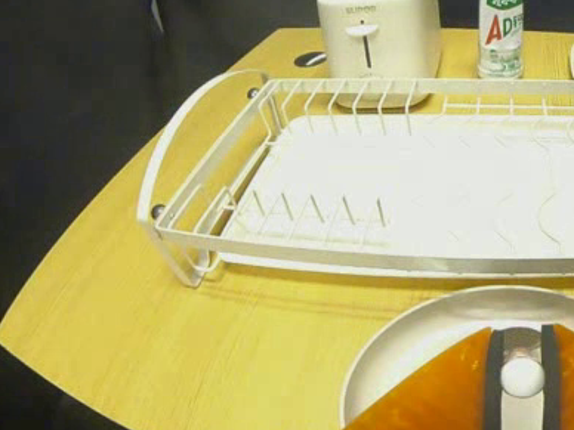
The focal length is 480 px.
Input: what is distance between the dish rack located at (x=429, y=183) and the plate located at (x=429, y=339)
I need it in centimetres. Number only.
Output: 18.6
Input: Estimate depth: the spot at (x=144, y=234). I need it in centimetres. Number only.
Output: 49.3
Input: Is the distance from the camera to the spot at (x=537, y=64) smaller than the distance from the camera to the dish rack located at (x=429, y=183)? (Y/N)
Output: N
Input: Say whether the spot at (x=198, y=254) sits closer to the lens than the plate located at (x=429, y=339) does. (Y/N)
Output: N
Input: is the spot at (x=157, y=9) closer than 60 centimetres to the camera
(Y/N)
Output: N
